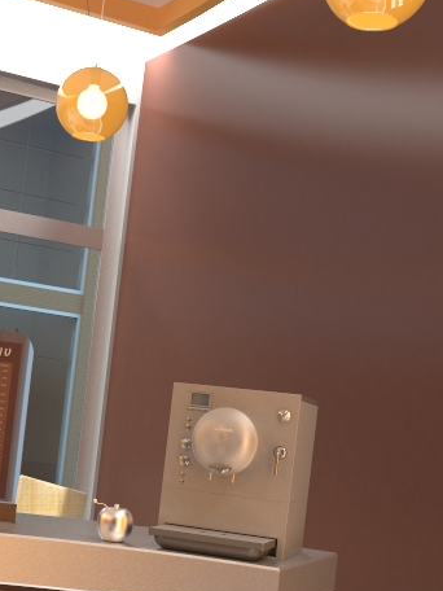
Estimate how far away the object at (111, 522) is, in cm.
234.5
